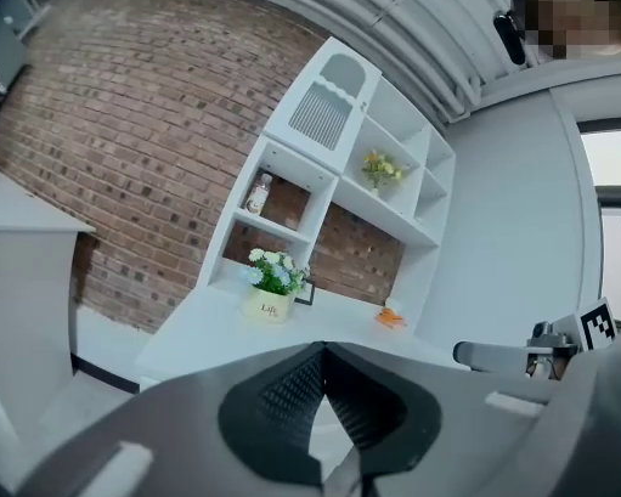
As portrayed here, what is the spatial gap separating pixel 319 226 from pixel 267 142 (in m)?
0.318

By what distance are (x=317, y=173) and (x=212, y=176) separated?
1.587ft

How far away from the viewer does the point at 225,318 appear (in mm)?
375

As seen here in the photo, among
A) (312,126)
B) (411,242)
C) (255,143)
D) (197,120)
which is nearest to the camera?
(255,143)

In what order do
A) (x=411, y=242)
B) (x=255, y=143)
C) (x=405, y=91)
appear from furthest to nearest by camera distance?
1. (x=405, y=91)
2. (x=411, y=242)
3. (x=255, y=143)

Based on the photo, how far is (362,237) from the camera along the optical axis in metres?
1.058

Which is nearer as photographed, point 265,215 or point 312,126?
point 312,126

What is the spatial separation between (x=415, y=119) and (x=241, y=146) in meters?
0.952

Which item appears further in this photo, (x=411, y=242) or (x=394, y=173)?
(x=411, y=242)

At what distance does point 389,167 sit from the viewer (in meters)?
0.805

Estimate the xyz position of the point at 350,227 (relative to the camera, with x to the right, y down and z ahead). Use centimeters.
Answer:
(22.7, -11.9, 102.1)

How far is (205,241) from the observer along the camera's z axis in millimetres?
760

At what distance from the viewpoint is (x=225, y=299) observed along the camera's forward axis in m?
0.480

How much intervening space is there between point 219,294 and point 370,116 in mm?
1162

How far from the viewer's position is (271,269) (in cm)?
43.7

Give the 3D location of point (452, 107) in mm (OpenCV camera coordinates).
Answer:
(1147, -1187, 1042)

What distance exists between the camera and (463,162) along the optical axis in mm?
1185

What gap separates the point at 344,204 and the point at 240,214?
52.0 cm

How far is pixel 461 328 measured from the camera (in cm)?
88.2

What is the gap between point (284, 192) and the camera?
855 millimetres

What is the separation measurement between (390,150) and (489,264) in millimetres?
942

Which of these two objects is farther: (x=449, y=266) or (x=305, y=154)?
(x=449, y=266)

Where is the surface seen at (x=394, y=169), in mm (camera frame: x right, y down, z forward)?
(415, -401, 825)
